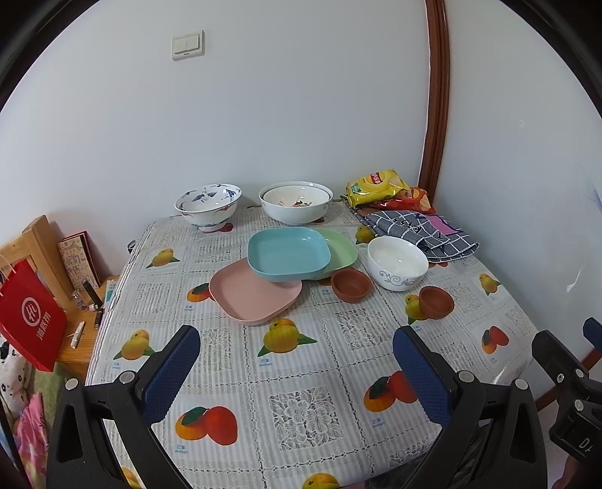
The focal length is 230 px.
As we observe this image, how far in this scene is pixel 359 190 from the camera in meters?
0.632

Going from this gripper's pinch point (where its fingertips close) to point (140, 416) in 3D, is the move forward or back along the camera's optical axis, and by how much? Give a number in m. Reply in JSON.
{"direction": "back", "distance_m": 0.084}

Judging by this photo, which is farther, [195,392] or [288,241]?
[288,241]

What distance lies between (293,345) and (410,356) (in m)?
0.251

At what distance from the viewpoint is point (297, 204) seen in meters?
0.665

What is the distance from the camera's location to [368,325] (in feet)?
1.143

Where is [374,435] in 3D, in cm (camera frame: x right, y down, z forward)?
(9.3, 21.1, 21.1)

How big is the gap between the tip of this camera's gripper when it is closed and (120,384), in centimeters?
9.8

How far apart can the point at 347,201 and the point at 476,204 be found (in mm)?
442

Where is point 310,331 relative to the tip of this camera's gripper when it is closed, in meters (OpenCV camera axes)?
(0.021, 0.071, 0.211)

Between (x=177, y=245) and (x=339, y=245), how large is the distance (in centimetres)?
38.9

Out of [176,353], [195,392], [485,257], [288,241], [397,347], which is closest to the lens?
[176,353]

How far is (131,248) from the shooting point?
561mm

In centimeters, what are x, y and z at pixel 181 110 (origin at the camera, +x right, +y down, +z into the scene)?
(-32.2, -42.1, 48.0)

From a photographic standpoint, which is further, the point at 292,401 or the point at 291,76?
the point at 291,76

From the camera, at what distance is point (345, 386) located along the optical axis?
0.884 feet

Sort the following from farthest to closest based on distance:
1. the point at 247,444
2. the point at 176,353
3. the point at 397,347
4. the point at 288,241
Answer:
the point at 288,241 > the point at 247,444 > the point at 397,347 > the point at 176,353

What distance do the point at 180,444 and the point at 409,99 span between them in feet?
3.350

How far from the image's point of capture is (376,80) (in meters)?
0.531

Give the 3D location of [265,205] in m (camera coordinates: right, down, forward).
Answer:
(-0.078, -0.138, 0.554)

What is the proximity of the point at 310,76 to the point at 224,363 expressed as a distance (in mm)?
718

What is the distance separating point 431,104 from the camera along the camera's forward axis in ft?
1.899

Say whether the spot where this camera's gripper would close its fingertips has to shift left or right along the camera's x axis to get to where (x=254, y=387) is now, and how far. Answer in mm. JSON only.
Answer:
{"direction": "left", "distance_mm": 56}

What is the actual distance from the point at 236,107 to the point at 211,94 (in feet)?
0.277

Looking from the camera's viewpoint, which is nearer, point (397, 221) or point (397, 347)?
point (397, 347)

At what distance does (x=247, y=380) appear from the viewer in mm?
274

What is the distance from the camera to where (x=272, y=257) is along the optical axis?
1.404 ft
